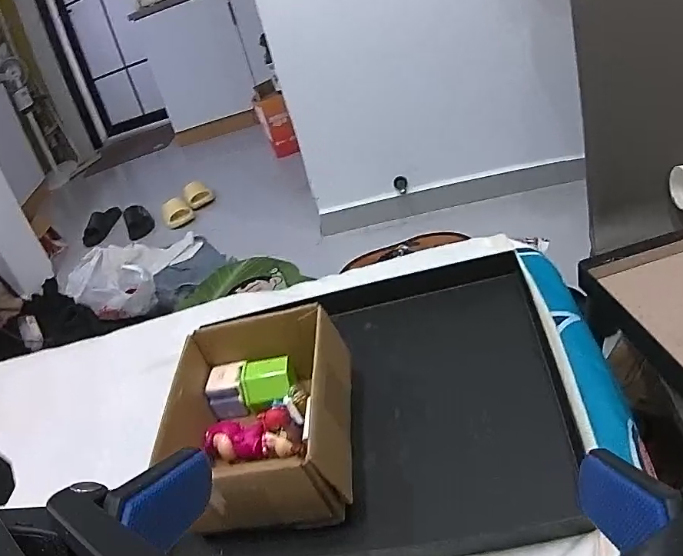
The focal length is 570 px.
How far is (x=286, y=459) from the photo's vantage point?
54.2 centimetres

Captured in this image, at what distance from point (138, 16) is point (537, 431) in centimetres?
268.0

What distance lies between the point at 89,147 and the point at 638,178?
11.084 feet

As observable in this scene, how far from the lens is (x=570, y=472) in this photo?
0.45 meters

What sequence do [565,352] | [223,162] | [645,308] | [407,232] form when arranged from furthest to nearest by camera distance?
1. [223,162]
2. [407,232]
3. [645,308]
4. [565,352]

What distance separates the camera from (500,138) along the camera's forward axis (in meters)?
1.66

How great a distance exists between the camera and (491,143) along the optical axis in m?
1.66

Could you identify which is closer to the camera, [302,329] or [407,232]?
[302,329]

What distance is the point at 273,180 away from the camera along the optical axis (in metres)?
2.25

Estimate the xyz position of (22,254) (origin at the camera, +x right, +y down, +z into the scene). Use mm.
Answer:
(-1217, -102, 1938)

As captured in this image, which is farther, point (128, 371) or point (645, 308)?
point (128, 371)

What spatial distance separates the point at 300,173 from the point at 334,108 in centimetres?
63.5

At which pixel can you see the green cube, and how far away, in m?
[266, 381], 0.590 m

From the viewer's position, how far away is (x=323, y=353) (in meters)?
0.54

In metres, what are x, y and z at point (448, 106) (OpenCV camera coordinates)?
(0.304, -0.503, 1.601)

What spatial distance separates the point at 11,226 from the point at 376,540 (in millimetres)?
1964

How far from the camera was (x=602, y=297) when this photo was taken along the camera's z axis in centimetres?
61.4

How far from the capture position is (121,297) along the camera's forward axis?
1.55m

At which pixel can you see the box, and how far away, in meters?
(332, 415), 0.507 meters
